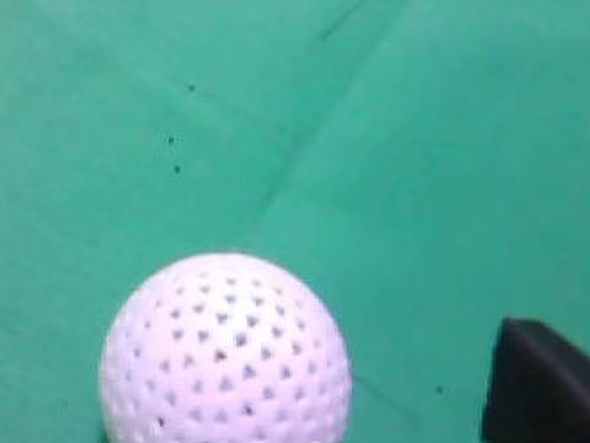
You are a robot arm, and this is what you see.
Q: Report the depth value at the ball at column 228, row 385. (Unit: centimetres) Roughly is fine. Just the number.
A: 13
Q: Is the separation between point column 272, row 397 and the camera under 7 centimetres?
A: no
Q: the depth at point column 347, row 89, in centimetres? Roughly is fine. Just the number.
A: 17
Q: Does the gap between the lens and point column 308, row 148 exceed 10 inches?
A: no
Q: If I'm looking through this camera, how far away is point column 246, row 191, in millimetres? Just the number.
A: 169
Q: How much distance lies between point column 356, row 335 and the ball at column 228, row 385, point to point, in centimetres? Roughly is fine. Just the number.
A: 5
